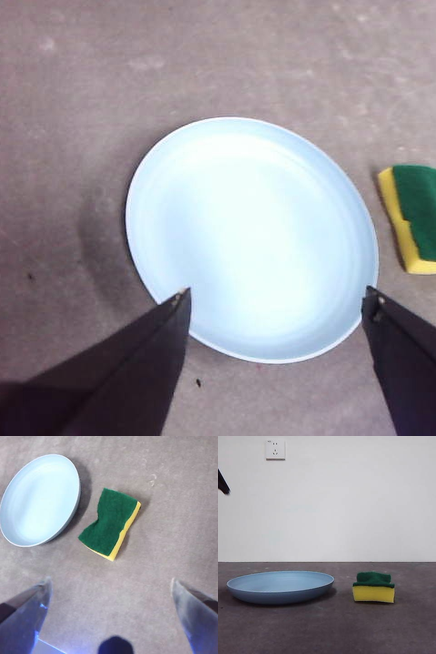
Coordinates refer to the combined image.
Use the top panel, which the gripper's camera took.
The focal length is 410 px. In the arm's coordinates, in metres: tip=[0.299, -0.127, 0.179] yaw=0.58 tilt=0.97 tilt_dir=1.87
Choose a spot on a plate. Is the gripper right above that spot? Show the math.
Plate: pixel (251, 237)
Spot straight below the gripper: (179, 390)
Offset right in the picture ≈ 0.043 m
Offset up in the picture ≈ 0.117 m
Picture right, in the arm's axes = (cos(yaw), sin(yaw)) = (cos(0.58), sin(0.58)) = (0.836, 0.548)
Picture up, in the arm's axes = (-sin(yaw), cos(yaw)) = (-0.548, 0.836)
Move = offset right * picture right + offset up * picture up = 0.043 * (0.836, 0.548) + 0.117 * (-0.548, 0.836) = (-0.028, 0.121) m
Target = tip + move = (0.299, -0.127) + (-0.028, 0.121) = (0.271, -0.006) m
Distance to move = sqrt((-0.028)^2 + 0.121^2) = 0.124 m
Lined up (within 0.02 m)? 0.124 >= 0.02, so no
